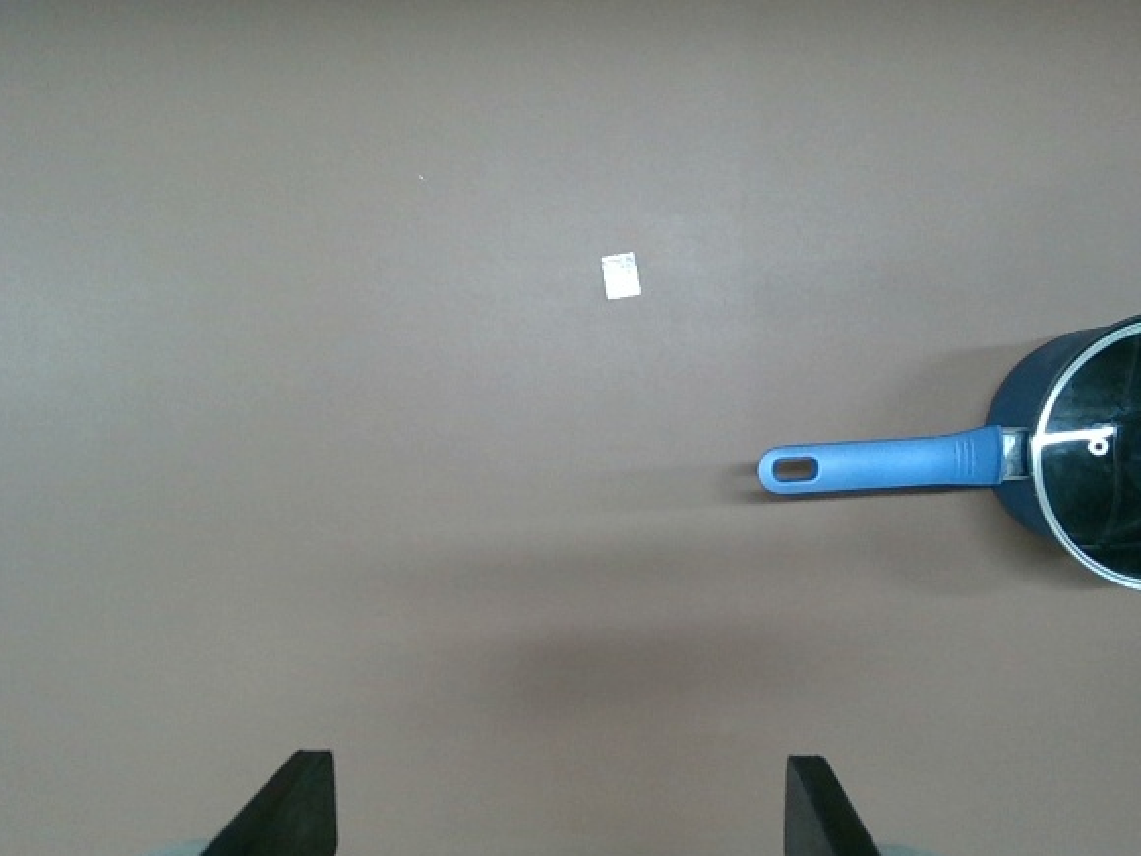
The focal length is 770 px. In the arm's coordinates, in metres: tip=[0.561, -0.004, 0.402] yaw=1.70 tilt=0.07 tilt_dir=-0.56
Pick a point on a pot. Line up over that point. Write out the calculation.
Pot: pixel (1102, 447)
Where the gripper would land: (624, 485)
Offset right in the picture ≈ 0.300 m
Offset up in the picture ≈ 0.034 m
Picture right, in the arm's axes = (cos(yaw), sin(yaw)) = (cos(1.70), sin(1.70)) = (-0.129, 0.992)
Picture up, in the arm's axes = (-sin(yaw), cos(yaw)) = (-0.992, -0.129)
Move = offset right × picture right + offset up × picture up = 0.300 × (-0.129, 0.992) + 0.034 × (-0.992, -0.129) = (-0.072, 0.293) m
Goal = tip + move = (0.561, -0.004) + (-0.072, 0.293) = (0.489, 0.289) m
Distance to move = √((-0.072)² + 0.293²) = 0.302 m
Lined up before moving (within 0.02 m)? 0.302 ≥ 0.02, so no
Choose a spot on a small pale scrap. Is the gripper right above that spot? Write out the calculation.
Small pale scrap: pixel (620, 274)
Where the gripper would land: (624, 485)
Offset right in the picture ≈ -0.001 m
Offset up in the picture ≈ 0.152 m
Picture right, in the arm's axes = (cos(yaw), sin(yaw)) = (cos(1.70), sin(1.70)) = (-0.129, 0.992)
Picture up, in the arm's axes = (-sin(yaw), cos(yaw)) = (-0.992, -0.129)
Move = offset right × picture right + offset up × picture up = -0.001 × (-0.129, 0.992) + 0.152 × (-0.992, -0.129) = (-0.151, -0.021) m
Goal = tip + move = (0.561, -0.004) + (-0.151, -0.021) = (0.410, -0.025) m
Distance to move = √((-0.151)² + (-0.021)²) = 0.152 m
Lined up (within 0.02 m)? 0.152 ≥ 0.02, so no
